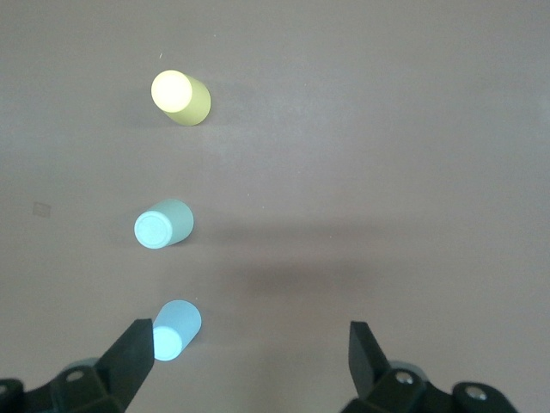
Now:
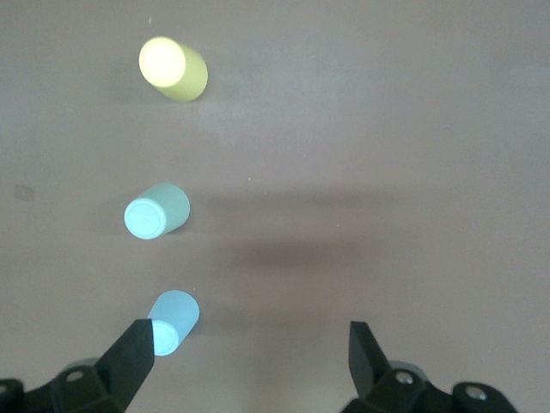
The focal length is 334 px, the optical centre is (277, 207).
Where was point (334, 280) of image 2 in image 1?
[328, 289]
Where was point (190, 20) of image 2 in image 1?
[196, 55]
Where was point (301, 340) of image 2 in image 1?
[298, 347]
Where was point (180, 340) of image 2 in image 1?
[182, 346]
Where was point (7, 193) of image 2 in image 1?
[26, 209]
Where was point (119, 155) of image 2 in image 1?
[130, 173]
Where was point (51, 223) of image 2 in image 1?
[66, 236]
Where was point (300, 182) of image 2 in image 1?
[295, 197]
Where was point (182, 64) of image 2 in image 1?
[189, 93]
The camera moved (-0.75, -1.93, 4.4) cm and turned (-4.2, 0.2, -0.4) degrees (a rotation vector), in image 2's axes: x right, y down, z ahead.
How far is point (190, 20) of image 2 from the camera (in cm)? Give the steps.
Same point in image 1: (196, 55)
Lens distortion: small
Corrected for the turn = (196, 55) rotated by (4.2, -0.2, 0.4) degrees = (193, 24)
Shift in y = 24 - 20 = 4 px, too small to triangulate
Depth by eye ≈ 46.2 cm
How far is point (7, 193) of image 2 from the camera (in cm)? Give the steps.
Same point in image 1: (26, 209)
Lens distortion: small
Corrected for the turn = (26, 209) rotated by (4.2, -0.2, 0.4) degrees = (24, 183)
Shift in x = 24 - 7 = 17 px
Pixels from centre = 24 - 277 = -253 px
Depth = (focal length × move right - pixels from centre × move ahead) / shift = (334 × (-0.75) - (-253) × 4.4) / 17 = (-250.5 - (-1113.2)) / 17 = 862.7 / 17 = 50.7 cm
